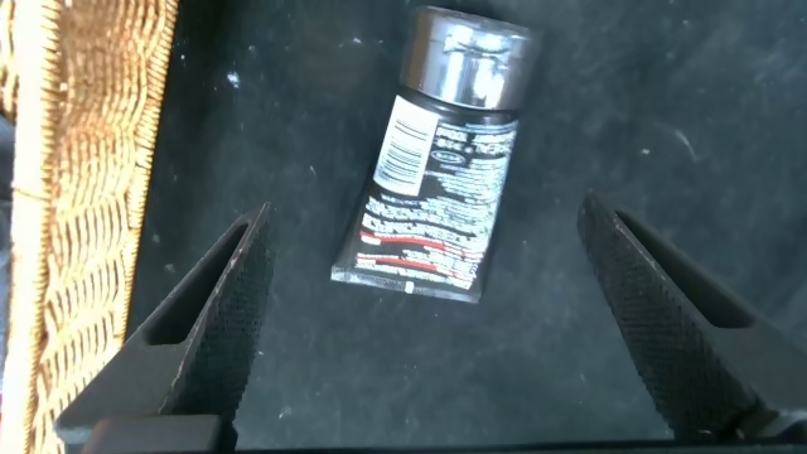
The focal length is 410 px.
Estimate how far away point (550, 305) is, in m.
0.212
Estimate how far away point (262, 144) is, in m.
0.187
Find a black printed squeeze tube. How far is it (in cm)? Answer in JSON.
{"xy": [421, 228], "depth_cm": 17.9}
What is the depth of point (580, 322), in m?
0.214
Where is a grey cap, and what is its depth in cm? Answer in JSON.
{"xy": [472, 51], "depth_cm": 13.3}
